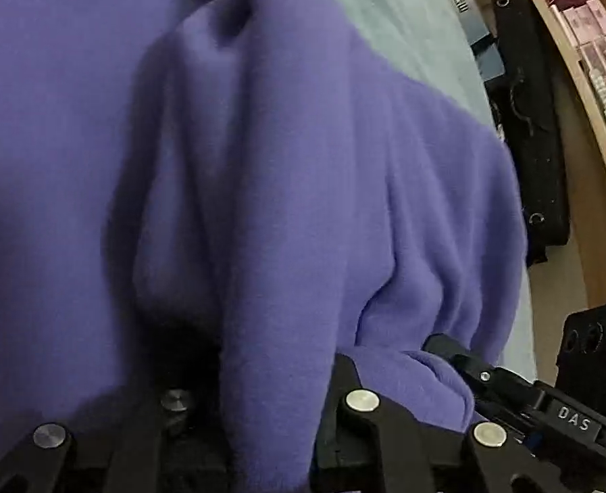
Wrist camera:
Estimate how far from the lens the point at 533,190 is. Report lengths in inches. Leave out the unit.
38
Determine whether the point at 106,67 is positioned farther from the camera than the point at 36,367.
yes
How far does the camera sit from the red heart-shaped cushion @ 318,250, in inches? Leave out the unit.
no red heart-shaped cushion in this image
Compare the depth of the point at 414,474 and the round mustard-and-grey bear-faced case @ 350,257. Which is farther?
can't see any round mustard-and-grey bear-faced case
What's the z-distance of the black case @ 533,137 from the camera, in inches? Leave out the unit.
38
